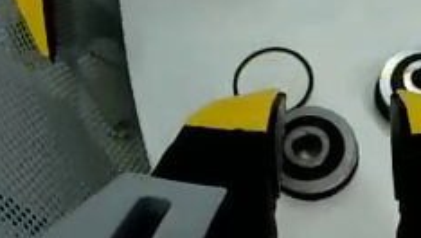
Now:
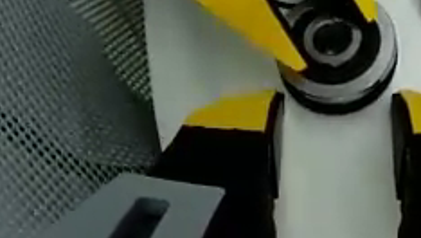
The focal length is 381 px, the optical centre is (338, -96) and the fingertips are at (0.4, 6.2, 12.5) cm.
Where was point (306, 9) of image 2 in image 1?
[285, 122]
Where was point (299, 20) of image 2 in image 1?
[280, 131]
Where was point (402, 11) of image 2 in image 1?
[359, 117]
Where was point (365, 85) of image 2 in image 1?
[334, 181]
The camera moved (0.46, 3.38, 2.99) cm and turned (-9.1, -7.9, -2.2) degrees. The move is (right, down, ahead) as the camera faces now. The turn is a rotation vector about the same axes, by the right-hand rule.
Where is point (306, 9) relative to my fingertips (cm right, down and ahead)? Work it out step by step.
In image 1: (285, 122)
Lens distortion: too large to triangulate
Depth by eye ≈ 13.4 cm
Right of the camera = (x - centre x) × depth / focal length = (306 - 338) × 13.4 / 381 = -1.1 cm
Down from the camera = (y - centre y) × depth / focal length = (9 - (-96)) × 13.4 / 381 = 3.7 cm
From the fingertips = (right, down, depth) - fingertips = (-1.1, 3.7, 13.4) - (0.4, 6.2, 12.5) = (-1.5, -2.5, 0.9) cm
Is that point where the fingertips would close? no
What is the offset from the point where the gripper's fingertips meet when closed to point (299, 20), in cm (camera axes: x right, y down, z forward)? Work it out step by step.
In image 1: (280, 131)
Lens distortion: too large to triangulate
Depth by eye ≈ 13.1 cm
Right of the camera = (x - centre x) × depth / focal length = (299 - 338) × 13.1 / 381 = -1.3 cm
Down from the camera = (y - centre y) × depth / focal length = (20 - (-96)) × 13.1 / 381 = 4.0 cm
From the fingertips = (right, down, depth) - fingertips = (-1.3, 4.0, 13.1) - (0.4, 6.2, 12.5) = (-1.7, -2.2, 0.6) cm
Is that point where the fingertips would close? no
